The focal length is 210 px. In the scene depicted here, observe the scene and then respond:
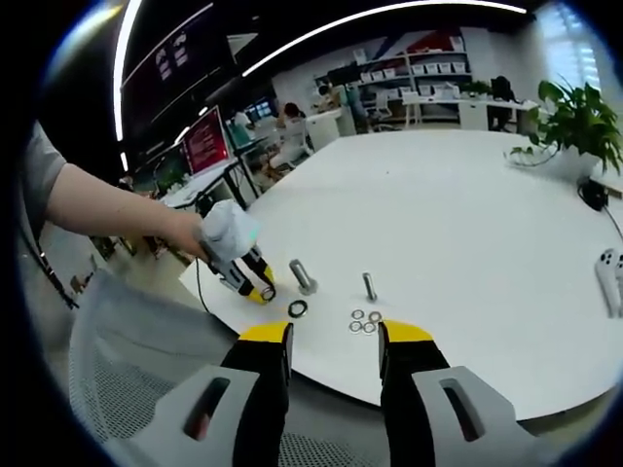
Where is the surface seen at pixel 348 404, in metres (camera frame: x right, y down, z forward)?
(0.028, 0.207, 0.183)

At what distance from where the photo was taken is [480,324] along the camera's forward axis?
0.651 feet

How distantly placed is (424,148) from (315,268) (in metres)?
0.68

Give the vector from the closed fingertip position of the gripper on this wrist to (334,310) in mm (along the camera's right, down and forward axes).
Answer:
(2, 66, 176)

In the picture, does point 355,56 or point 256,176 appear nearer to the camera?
point 256,176

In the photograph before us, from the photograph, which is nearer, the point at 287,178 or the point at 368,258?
the point at 368,258

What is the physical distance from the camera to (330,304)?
1.038 ft

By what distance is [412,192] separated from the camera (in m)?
0.50

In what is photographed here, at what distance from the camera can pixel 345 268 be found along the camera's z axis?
14.52 inches

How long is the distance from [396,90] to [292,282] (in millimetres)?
5476

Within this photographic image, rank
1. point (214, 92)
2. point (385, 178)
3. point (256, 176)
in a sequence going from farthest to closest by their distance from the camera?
point (214, 92)
point (256, 176)
point (385, 178)

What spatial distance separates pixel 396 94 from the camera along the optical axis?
410.3cm

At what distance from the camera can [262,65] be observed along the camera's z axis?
3992 mm

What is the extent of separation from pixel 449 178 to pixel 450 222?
0.21 meters

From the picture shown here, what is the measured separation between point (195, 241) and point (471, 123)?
10.317 ft

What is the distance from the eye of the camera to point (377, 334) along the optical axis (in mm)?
250

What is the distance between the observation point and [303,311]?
31.9 centimetres

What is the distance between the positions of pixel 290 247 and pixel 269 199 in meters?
0.35

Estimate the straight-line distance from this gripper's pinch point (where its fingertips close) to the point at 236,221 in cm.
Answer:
18.4

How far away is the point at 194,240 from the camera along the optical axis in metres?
0.26

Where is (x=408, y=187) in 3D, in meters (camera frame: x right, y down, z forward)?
(0.225, -0.125, 0.522)

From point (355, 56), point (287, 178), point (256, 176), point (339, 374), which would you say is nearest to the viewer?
point (339, 374)

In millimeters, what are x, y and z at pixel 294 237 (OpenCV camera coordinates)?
(-76, 12, 497)

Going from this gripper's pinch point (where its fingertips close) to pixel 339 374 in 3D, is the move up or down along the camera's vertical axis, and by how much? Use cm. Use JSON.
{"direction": "down", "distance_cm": 12.7}

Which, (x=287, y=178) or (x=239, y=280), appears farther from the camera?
(x=287, y=178)

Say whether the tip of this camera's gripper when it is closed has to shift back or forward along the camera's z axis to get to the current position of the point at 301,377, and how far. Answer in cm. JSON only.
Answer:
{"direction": "forward", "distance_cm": 10.2}

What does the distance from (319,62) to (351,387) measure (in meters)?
6.25
